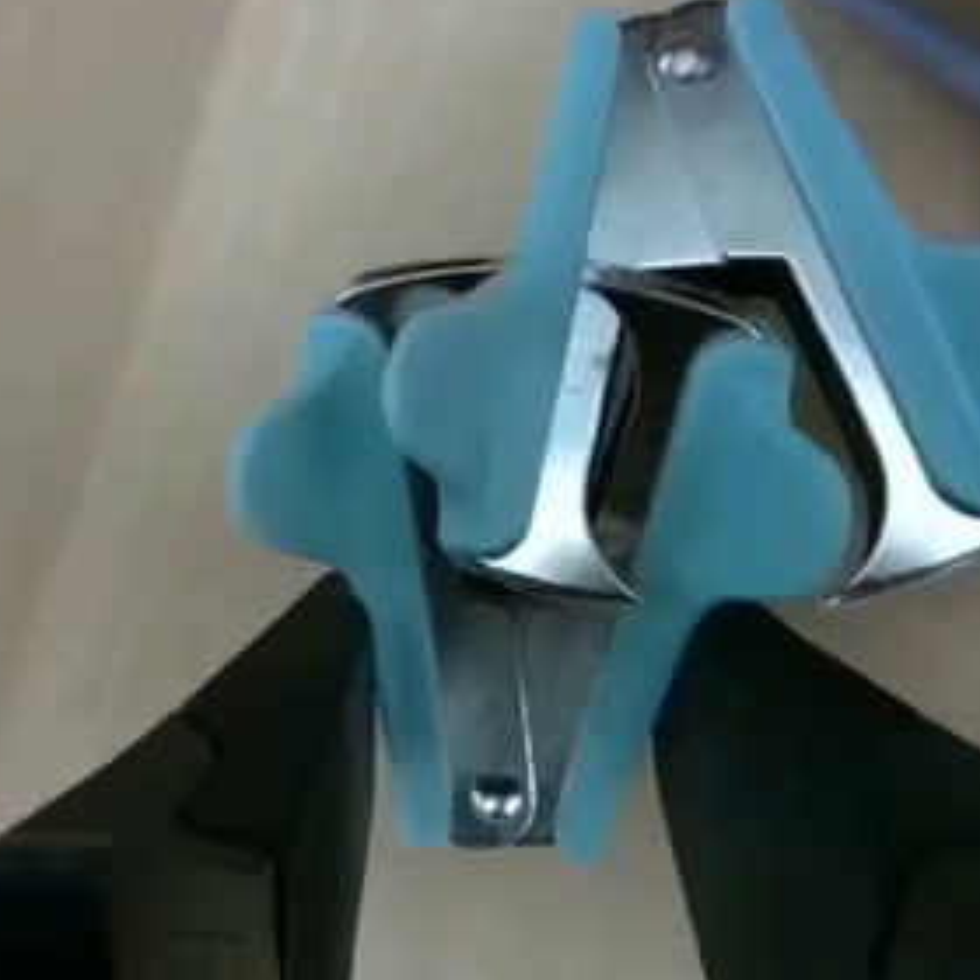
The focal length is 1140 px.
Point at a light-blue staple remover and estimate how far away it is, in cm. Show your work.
Location: (677, 414)
Edge pixels: (386, 736), (876, 188)
Size in the image = √((876 − 386)² + (736 − 188)²) = 735 px
Physical size ≈ 5.8 cm
Depth = focal length × physical size / size in the image = 1140 × 5.8 / 735 = 9.0 cm
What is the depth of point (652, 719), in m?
0.093
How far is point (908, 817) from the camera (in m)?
0.062
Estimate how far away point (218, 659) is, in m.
0.120
